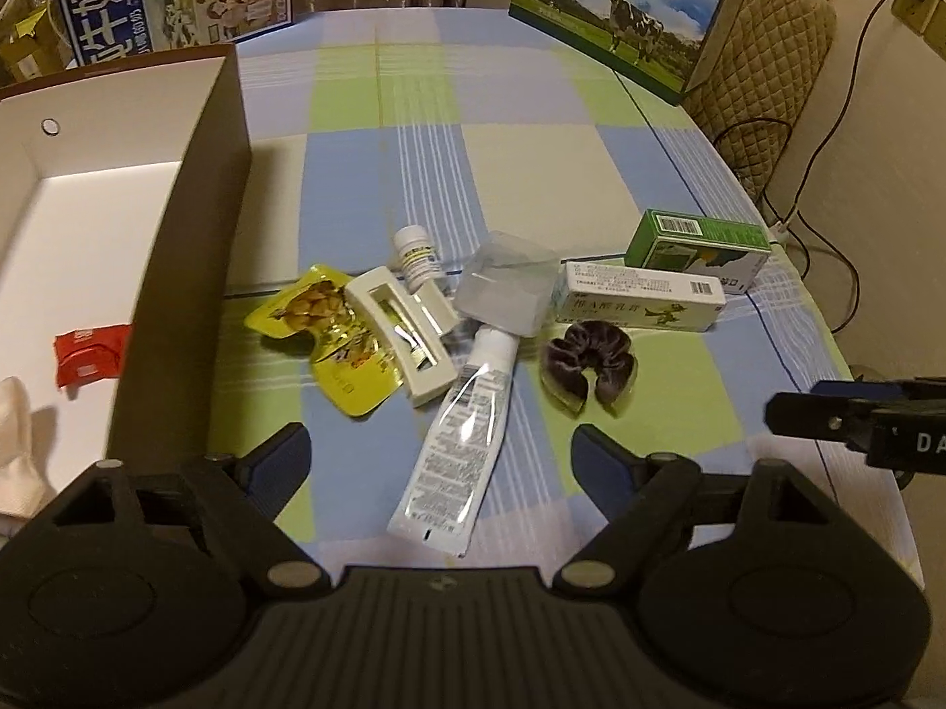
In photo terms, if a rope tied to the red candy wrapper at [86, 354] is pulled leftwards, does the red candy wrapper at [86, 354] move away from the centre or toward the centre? away from the centre
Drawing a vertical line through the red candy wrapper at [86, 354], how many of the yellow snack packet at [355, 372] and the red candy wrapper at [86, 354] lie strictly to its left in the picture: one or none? none
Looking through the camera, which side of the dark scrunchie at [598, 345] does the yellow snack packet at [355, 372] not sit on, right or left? right
